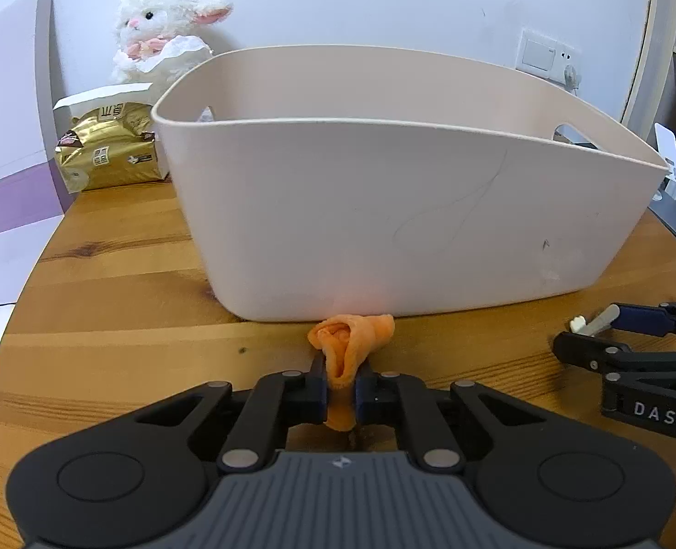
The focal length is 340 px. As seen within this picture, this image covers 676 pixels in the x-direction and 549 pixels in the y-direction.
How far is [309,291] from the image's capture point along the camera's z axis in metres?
0.157

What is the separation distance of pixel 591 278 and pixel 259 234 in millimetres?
212

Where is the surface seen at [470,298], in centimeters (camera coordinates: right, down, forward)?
(7.2, 1.3, 17.7)

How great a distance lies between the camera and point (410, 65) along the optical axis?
0.252 metres

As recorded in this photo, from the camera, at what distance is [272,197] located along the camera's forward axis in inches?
4.51

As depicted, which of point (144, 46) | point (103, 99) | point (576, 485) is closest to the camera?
point (576, 485)

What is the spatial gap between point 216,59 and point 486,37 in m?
0.481

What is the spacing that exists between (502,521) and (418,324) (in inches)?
5.99

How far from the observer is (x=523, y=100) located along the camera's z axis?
0.264 meters

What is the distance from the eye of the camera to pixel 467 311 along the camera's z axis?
0.196m

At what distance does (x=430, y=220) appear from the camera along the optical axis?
0.415 feet

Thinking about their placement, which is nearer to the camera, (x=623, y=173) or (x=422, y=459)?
(x=422, y=459)

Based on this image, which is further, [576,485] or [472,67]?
[472,67]

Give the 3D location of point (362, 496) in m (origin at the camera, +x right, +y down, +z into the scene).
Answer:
(0.004, 0.038, 0.049)

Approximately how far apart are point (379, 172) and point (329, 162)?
1.7 cm

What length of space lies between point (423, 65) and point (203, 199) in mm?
239

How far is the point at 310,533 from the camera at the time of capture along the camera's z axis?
41mm

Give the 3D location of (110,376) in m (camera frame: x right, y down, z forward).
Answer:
(-0.127, 0.056, 0.154)

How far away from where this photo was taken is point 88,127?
26.6 centimetres

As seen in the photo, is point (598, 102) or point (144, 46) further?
point (598, 102)

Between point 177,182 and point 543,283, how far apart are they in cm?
19.6

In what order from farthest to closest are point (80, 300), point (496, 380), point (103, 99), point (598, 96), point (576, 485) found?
point (598, 96), point (103, 99), point (80, 300), point (496, 380), point (576, 485)

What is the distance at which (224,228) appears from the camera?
12.7 cm
